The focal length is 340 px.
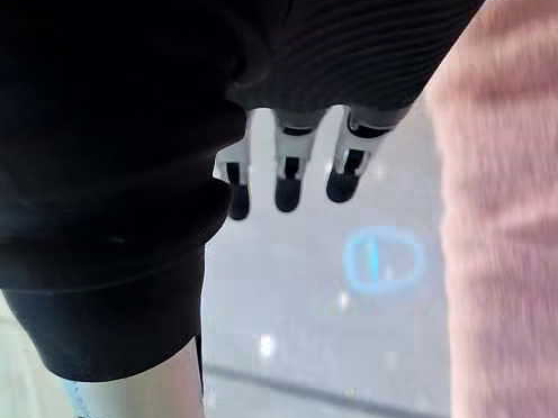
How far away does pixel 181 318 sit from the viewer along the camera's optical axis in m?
0.071

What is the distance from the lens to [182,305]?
70 millimetres

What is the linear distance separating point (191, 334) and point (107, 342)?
1.8cm

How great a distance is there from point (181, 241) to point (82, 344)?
29 mm

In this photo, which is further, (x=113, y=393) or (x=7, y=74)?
(x=113, y=393)

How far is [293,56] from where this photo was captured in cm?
6.8

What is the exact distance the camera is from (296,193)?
0.596 feet

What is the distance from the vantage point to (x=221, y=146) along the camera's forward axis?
2.47 inches

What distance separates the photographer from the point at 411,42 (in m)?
0.071

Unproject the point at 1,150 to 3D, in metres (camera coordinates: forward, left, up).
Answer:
(0.045, 0.037, 0.008)

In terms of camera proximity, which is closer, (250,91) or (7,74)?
(7,74)

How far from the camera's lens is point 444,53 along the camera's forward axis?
0.085m

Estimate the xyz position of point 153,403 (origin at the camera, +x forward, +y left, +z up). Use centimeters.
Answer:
(7.3, 2.9, -4.5)

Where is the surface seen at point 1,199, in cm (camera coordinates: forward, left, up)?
(4.8, 4.1, 0.1)

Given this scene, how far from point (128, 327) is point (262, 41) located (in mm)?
58

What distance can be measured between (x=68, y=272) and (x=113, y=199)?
0.015m

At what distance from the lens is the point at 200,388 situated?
8.5 cm

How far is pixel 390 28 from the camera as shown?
6.6 centimetres

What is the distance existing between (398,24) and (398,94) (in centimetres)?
2.4

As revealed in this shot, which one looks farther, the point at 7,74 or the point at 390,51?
the point at 390,51
